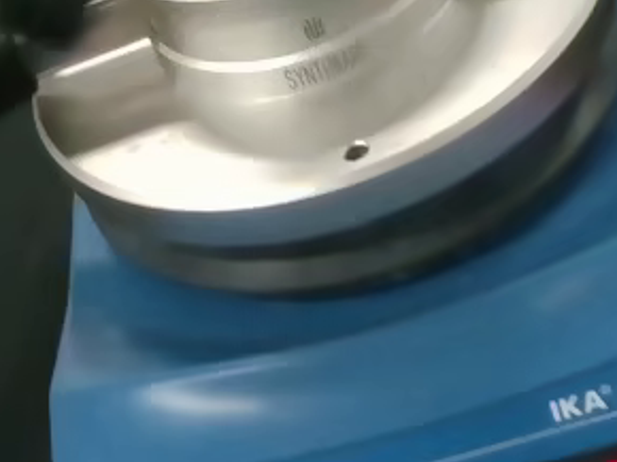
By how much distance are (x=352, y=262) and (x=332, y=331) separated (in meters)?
0.016

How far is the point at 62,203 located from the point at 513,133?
0.723ft

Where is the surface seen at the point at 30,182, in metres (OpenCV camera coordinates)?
(-0.098, -0.017, 0.466)

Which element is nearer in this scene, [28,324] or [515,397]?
[515,397]

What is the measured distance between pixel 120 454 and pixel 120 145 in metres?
0.072

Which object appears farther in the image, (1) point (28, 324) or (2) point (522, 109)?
(1) point (28, 324)

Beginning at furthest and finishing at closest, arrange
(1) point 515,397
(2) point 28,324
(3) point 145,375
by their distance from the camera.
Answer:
(2) point 28,324
(3) point 145,375
(1) point 515,397

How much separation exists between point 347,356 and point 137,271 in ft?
0.216

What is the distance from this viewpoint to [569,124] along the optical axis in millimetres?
283

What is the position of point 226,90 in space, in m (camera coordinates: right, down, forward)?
(-0.018, -0.031, 0.292)

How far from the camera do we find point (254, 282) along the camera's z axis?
0.289 meters

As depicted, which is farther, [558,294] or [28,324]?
[28,324]

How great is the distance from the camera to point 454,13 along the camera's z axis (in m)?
0.290

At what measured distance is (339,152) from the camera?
276 millimetres

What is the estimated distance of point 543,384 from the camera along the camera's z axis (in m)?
0.261

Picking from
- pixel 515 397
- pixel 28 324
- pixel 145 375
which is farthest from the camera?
pixel 28 324

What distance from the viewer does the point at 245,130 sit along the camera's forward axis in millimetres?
291

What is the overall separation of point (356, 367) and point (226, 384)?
0.096 ft

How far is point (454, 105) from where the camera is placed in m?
0.272

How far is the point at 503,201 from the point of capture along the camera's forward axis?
28.1 centimetres

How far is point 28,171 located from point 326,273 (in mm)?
215

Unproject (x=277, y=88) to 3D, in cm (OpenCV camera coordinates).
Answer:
(-0.7, -3.1, 28.7)

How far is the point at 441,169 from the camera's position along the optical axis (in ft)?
0.882
